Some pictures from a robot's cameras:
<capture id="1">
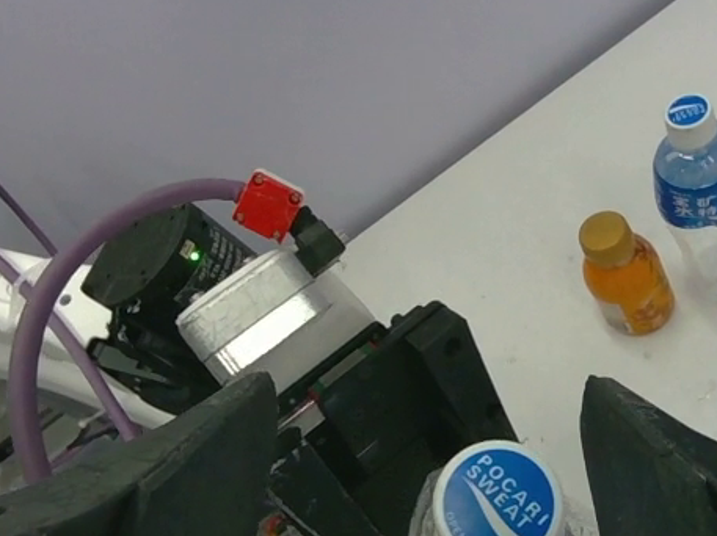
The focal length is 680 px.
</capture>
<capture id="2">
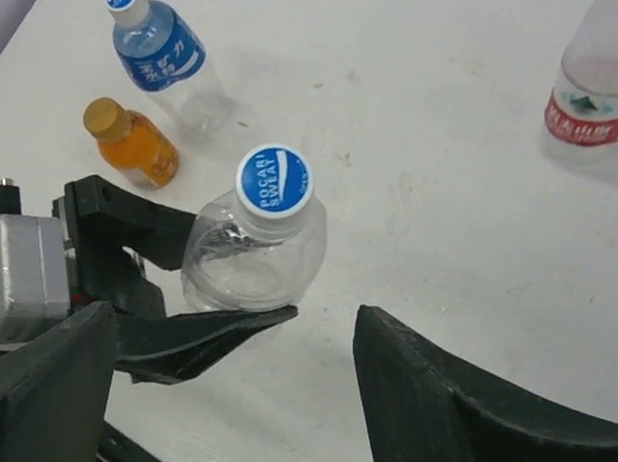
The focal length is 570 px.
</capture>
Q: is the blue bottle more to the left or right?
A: left
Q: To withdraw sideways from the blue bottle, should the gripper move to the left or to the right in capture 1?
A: left
